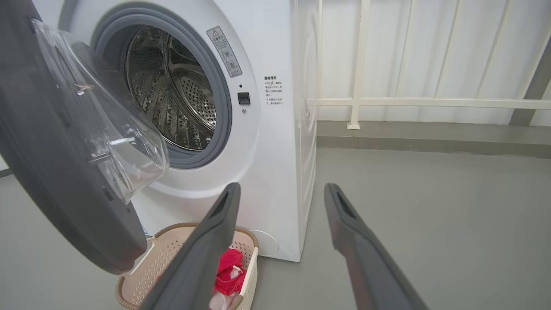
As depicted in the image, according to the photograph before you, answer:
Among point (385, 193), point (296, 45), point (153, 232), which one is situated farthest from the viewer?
point (385, 193)

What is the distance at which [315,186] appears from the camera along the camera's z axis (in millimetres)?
945

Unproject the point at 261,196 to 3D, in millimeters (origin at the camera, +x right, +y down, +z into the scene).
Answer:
(-31, 54, 492)

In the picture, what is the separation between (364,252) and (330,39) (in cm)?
136.8

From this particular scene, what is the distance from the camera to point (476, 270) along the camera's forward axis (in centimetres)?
54.5

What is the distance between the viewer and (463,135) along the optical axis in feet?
3.576

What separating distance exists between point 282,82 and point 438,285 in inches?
24.55

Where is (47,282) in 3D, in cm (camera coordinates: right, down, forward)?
(-71.7, 34.3, 62.4)

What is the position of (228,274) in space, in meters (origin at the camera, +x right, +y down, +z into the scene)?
(-0.113, 0.244, 0.506)

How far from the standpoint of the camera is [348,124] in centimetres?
129.6

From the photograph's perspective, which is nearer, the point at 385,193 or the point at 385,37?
the point at 385,193

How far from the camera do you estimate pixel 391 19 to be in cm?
103.9

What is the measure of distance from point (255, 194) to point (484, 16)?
135.6cm

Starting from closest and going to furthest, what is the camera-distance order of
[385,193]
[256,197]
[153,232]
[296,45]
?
[296,45] → [256,197] → [153,232] → [385,193]

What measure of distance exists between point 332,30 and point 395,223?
3.436ft

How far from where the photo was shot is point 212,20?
13.49 inches

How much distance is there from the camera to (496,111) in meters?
1.135

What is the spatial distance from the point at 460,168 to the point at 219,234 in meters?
1.258

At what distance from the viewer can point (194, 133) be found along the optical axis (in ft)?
2.657

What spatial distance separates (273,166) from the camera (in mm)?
441

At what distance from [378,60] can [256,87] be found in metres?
1.084

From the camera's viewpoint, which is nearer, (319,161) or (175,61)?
(175,61)

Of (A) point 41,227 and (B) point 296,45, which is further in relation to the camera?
(A) point 41,227
